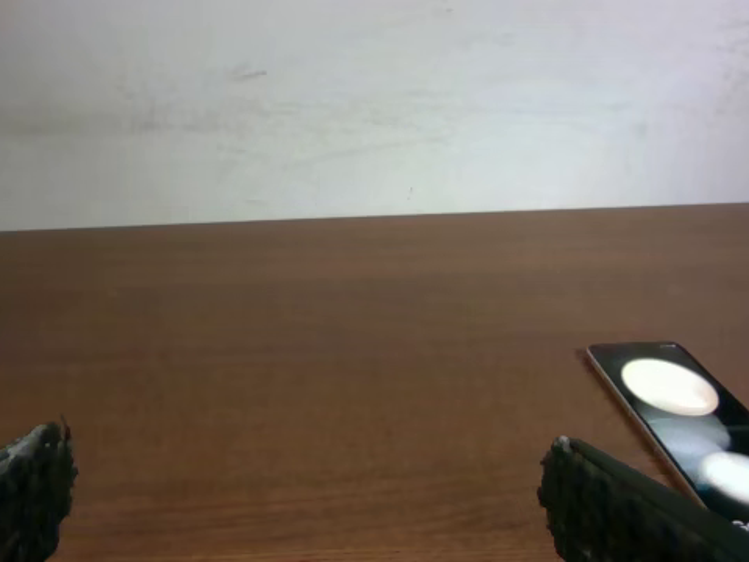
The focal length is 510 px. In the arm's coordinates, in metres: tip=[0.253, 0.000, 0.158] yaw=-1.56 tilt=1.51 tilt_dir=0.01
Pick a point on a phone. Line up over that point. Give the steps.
Phone: at (741, 470)
Spot straight below the gripper: below the picture
Offset right in the picture ≈ 0.234 m
Offset up in the picture ≈ 0.130 m
Picture right, in the arm's axes = (cos(yaw), sin(yaw)) = (cos(-1.56), sin(-1.56)) = (0.011, -1.000)
Picture up, in the arm's axes = (-sin(yaw), cos(yaw)) = (1.000, 0.011)
Move = offset right × picture right + offset up × picture up = 0.234 × (0.011, -1.000) + 0.130 × (1.000, 0.011) = (0.133, -0.233) m
Target = tip + move = (0.253, 0.000) + (0.133, -0.233) = (0.386, -0.233) m
Distance to move = √(0.133² + (-0.233)²) = 0.268 m
Lined up before the move (within 0.02 m)? 0.268 ≥ 0.02, so no
